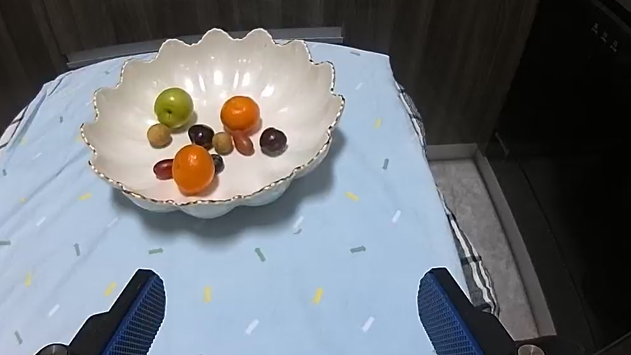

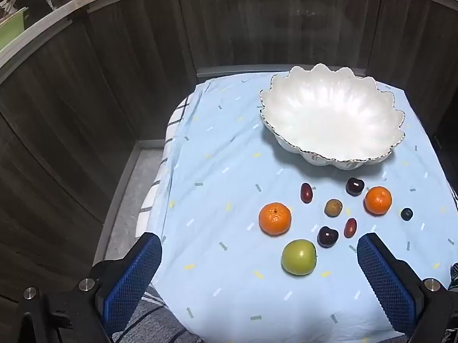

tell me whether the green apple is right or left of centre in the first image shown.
Left
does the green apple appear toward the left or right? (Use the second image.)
Right
